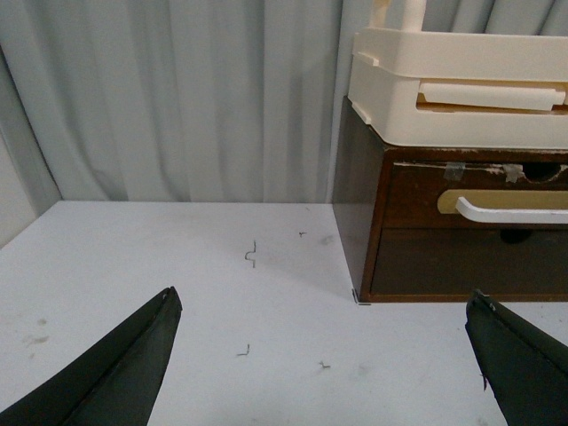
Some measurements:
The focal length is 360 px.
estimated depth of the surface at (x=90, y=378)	2.6 inches
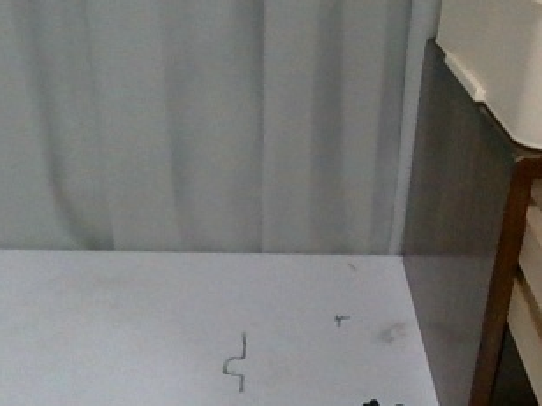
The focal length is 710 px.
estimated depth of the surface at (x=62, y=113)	24.6 inches
